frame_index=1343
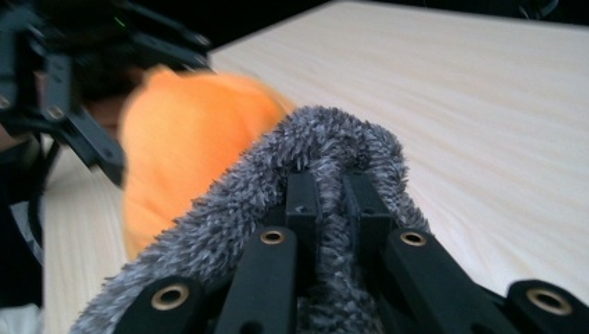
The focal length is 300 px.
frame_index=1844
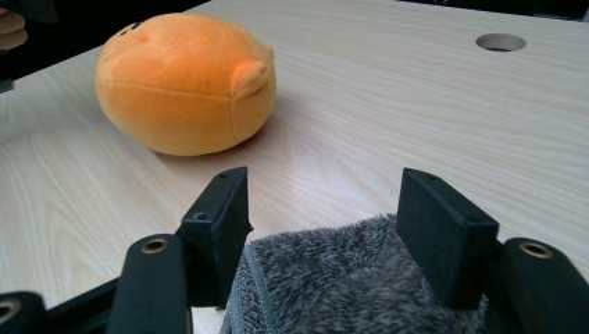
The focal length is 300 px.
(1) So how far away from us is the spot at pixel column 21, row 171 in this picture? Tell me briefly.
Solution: 11.7 inches from the camera.
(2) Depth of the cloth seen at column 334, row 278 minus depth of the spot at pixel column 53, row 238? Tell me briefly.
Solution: Looks like -3.1 inches.
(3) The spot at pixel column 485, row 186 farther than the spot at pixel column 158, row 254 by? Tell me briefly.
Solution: It's 5.6 inches farther away.
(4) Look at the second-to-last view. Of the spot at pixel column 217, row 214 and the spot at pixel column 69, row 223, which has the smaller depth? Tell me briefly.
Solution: Should be the spot at pixel column 217, row 214.
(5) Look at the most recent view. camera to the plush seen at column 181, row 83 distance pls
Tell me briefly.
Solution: Its depth is about 8.0 inches.
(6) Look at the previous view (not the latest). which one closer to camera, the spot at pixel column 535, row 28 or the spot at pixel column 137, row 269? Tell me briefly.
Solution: Should be the spot at pixel column 137, row 269.
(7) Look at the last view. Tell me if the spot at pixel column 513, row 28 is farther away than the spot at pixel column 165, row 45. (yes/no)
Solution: Yes.
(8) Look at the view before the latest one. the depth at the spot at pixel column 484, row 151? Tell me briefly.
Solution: 9.5 inches, roughly.
